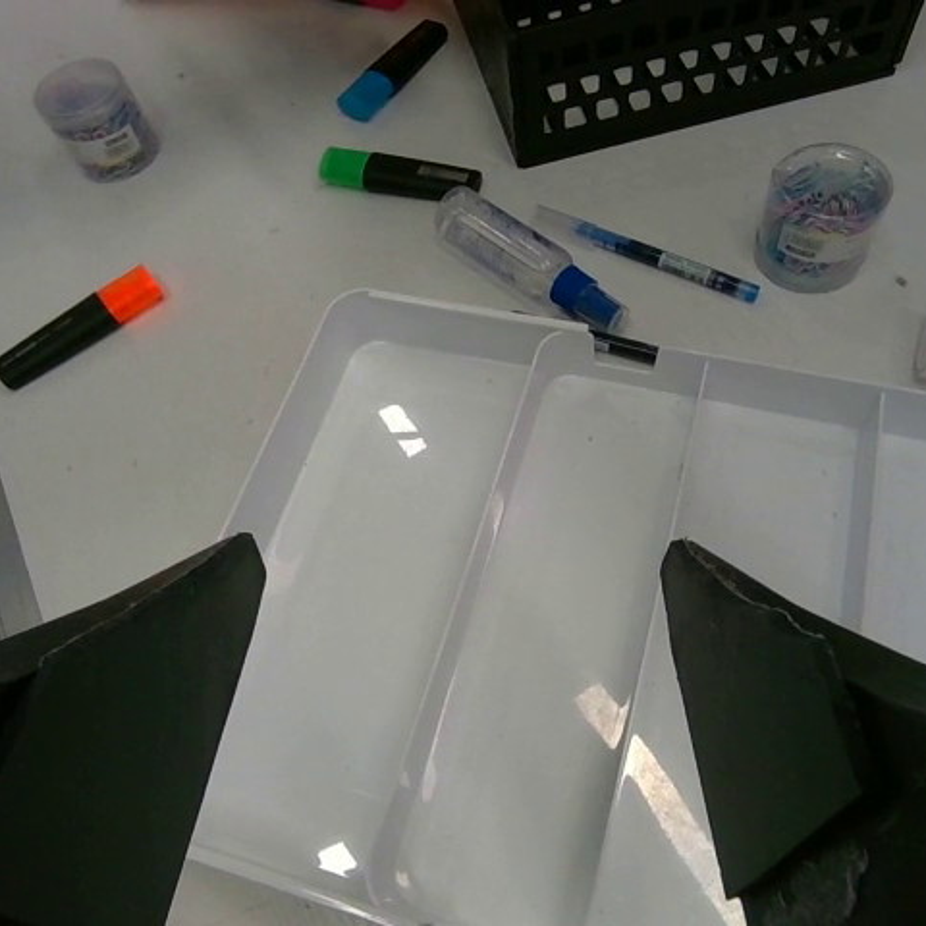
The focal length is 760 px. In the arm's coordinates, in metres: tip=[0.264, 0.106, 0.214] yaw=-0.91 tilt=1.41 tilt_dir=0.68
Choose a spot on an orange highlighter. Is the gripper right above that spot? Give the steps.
Orange highlighter: at (134, 294)
Spot straight below the gripper: (514, 746)
Error right in the picture ≈ -0.228 m
Error up in the picture ≈ 0.259 m
Picture right, in the arm's axes = (cos(yaw), sin(yaw)) = (cos(-0.91), sin(-0.91)) = (0.614, -0.790)
Picture up, in the arm's axes = (-sin(yaw), cos(yaw)) = (0.790, 0.614)
Move = error right × picture right + error up × picture up = -0.228 × (0.614, -0.790) + 0.259 × (0.790, 0.614) = (0.065, 0.339) m
Goal = tip + move = (0.264, 0.106) + (0.065, 0.339) = (0.329, 0.445) m
Distance to move = √(0.065² + 0.339²) = 0.345 m
Lined up (within 0.02 m)? 0.345 ≥ 0.02, so no
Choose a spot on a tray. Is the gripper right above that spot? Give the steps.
Tray: at (456, 751)
Spot straight below the gripper: (514, 746)
Error right in the picture ≈ -0.025 m
Error up in the picture ≈ -0.002 m
Picture right, in the arm's axes = (cos(yaw), sin(yaw)) = (cos(-0.91), sin(-0.91)) = (0.614, -0.790)
Picture up, in the arm's axes = (-sin(yaw), cos(yaw)) = (0.790, 0.614)
Move = error right × picture right + error up × picture up = -0.025 × (0.614, -0.790) + (-0.002) × (0.790, 0.614) = (-0.017, 0.019) m
Goal = tip + move = (0.264, 0.106) + (-0.017, 0.019) = (0.247, 0.125) m
Distance to move = √((-0.017)² + 0.019²) = 0.025 m
Lined up (within 0.02 m)? 0.025 ≥ 0.02, so no
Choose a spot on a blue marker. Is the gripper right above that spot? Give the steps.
Blue marker: at (604, 240)
Spot straight below the gripper: (514, 746)
Error right in the picture ≈ 0.055 m
Error up in the picture ≈ 0.280 m
Picture right, in the arm's axes = (cos(yaw), sin(yaw)) = (cos(-0.91), sin(-0.91)) = (0.614, -0.790)
Picture up, in the arm's axes = (-sin(yaw), cos(yaw)) = (0.790, 0.614)
Move = error right × picture right + error up × picture up = 0.055 × (0.614, -0.790) + 0.280 × (0.790, 0.614) = (0.255, 0.128) m
Goal = tip + move = (0.264, 0.106) + (0.255, 0.128) = (0.519, 0.234) m
Distance to move = √(0.255² + 0.128²) = 0.285 m
Lined up (within 0.02 m)? 0.285 ≥ 0.02, so no
